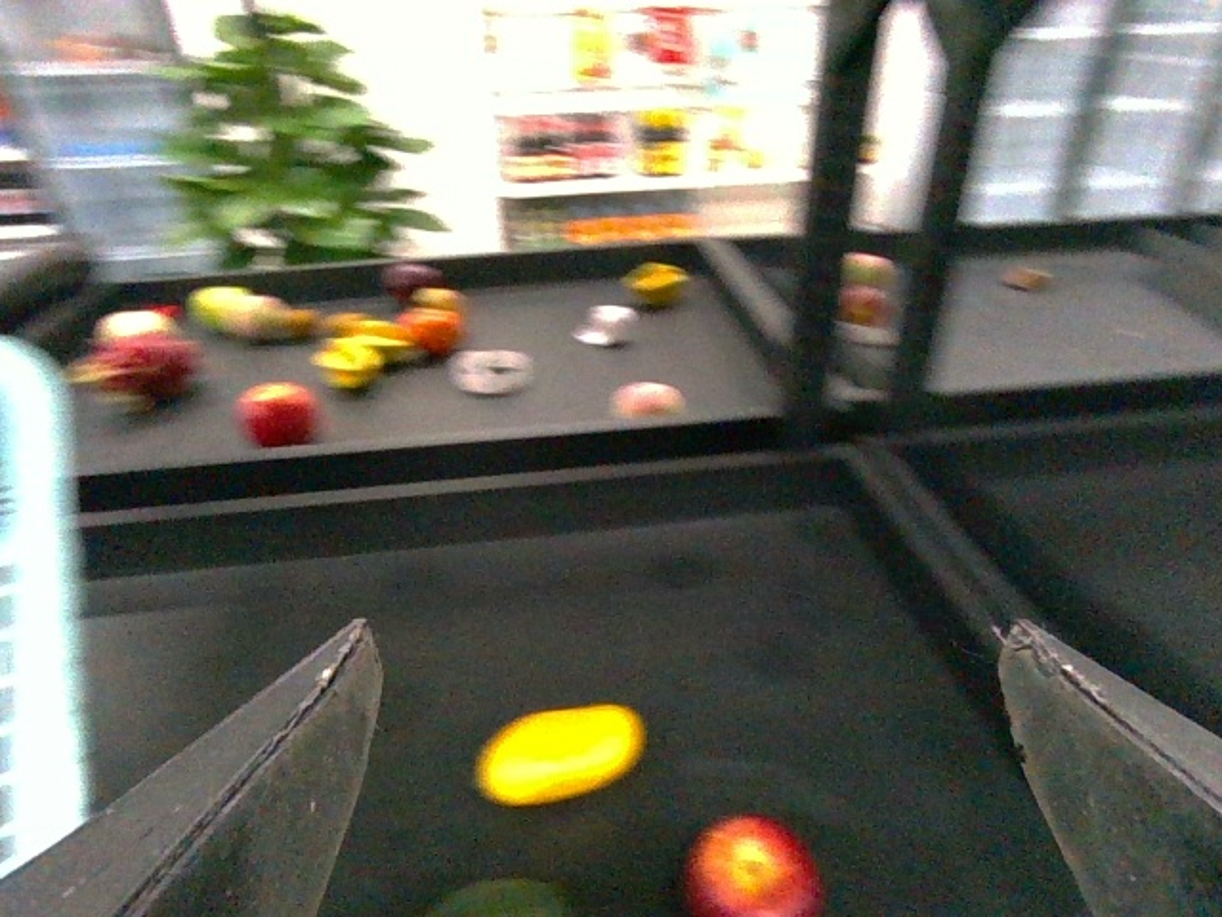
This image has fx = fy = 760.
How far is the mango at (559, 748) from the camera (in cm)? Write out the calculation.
Physical size: about 6.4 cm
Opposite edges: (553, 709), (567, 796)
Apparent size = sqrt((567 - 553)^2 + (796 - 709)^2) = 88 px
Distance = focal length * physical size / apparent size = 760 * 6.4 / 88 = 55.3 cm
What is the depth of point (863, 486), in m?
0.793
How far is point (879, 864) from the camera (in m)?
0.516
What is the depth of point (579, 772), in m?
0.554
